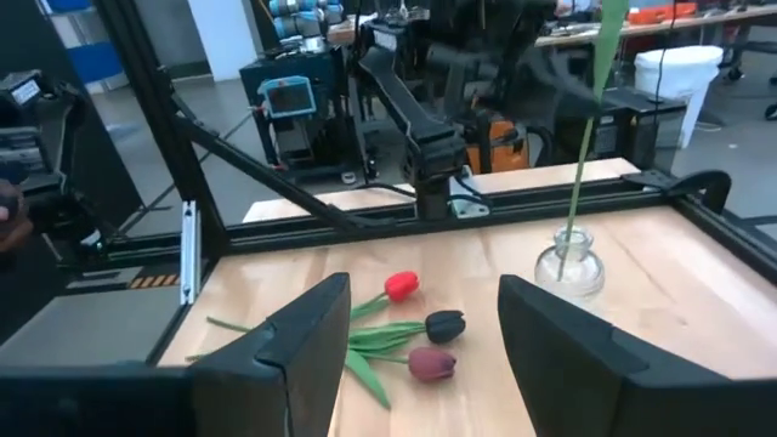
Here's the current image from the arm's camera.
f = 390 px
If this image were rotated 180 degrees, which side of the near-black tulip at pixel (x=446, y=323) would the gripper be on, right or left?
right
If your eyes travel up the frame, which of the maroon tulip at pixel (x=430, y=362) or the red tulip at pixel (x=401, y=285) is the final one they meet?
the red tulip
